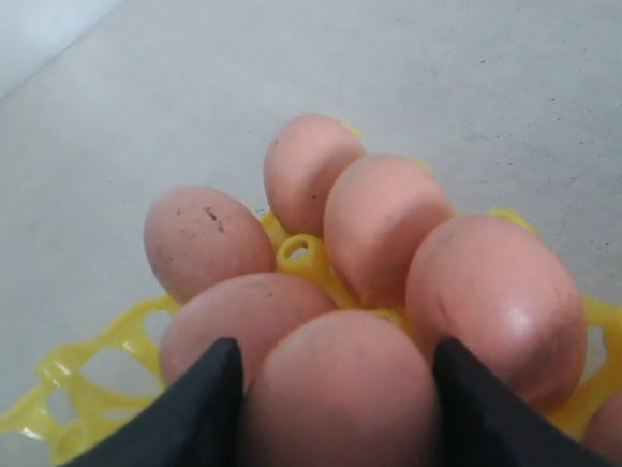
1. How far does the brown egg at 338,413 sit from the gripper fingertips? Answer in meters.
From the fingertips, the distance to the brown egg at 338,413 comes to 0.033 metres.
